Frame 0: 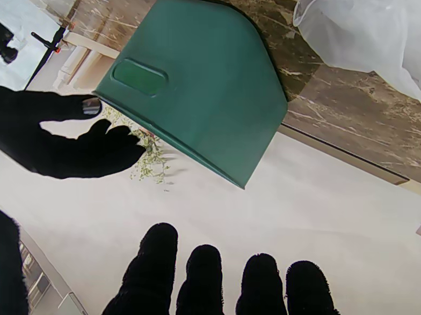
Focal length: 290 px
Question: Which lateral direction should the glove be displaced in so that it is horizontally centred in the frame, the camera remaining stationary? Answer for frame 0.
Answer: right

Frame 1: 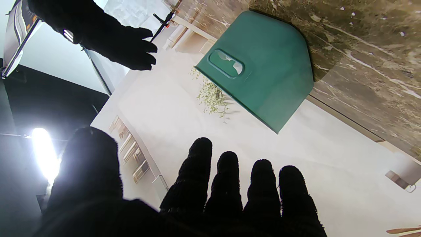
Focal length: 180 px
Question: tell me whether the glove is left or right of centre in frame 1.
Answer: left

